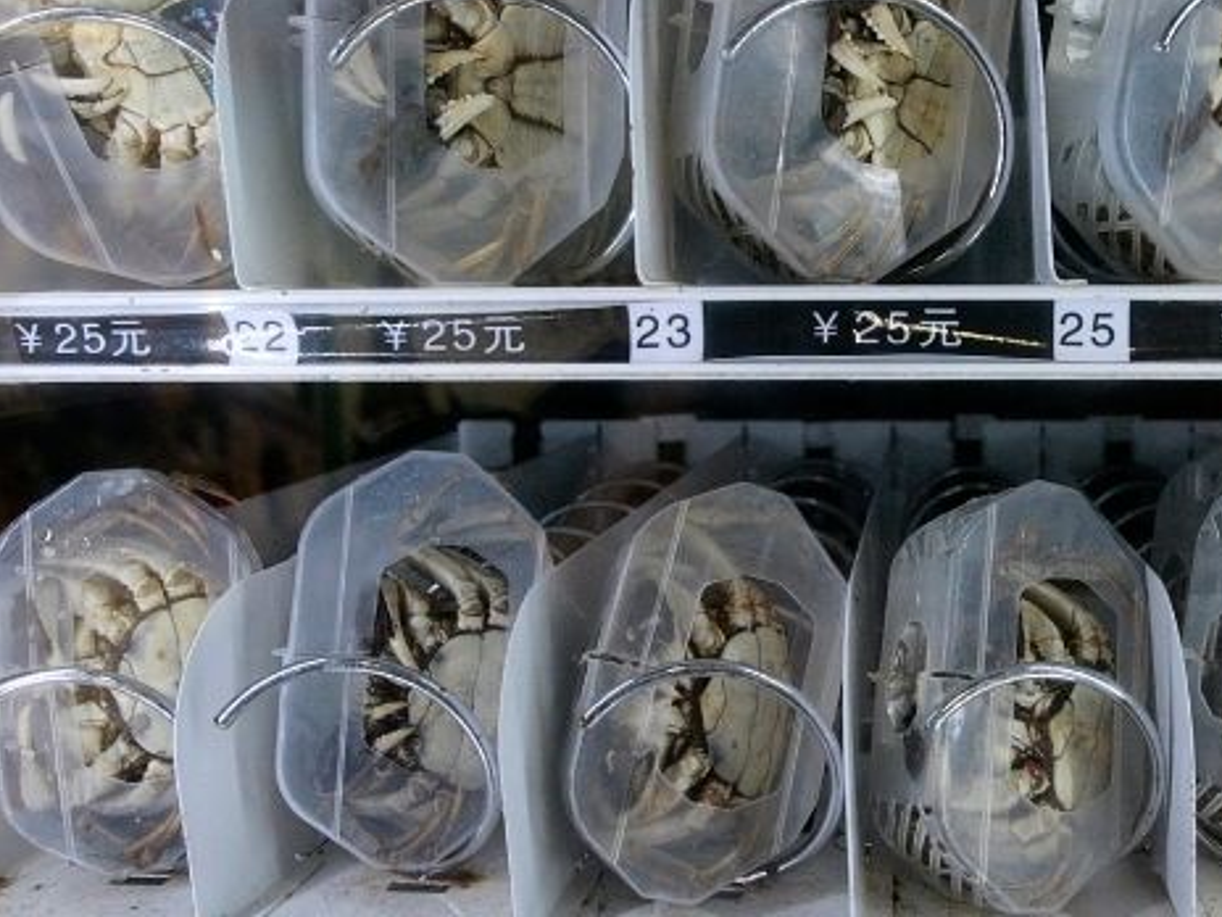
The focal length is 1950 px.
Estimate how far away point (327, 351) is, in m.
0.493
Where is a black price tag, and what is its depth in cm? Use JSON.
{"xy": [880, 330], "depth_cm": 48.7}
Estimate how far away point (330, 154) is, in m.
0.503
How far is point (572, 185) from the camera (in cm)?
51.6
